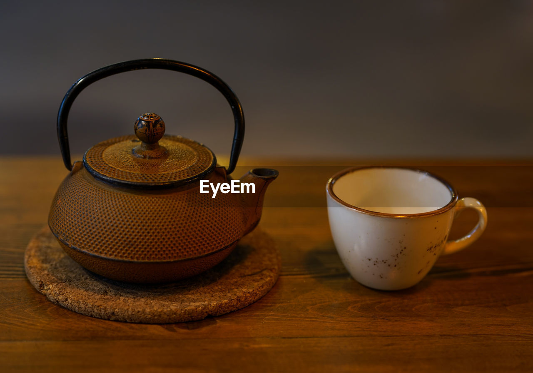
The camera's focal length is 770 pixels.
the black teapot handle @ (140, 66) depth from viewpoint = 55.9 centimetres
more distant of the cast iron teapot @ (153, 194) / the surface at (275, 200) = The surface at (275, 200)
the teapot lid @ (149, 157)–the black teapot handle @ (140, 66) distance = 6.7 centimetres
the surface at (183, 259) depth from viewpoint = 54.6 centimetres
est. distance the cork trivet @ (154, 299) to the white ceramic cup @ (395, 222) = 18.3 centimetres
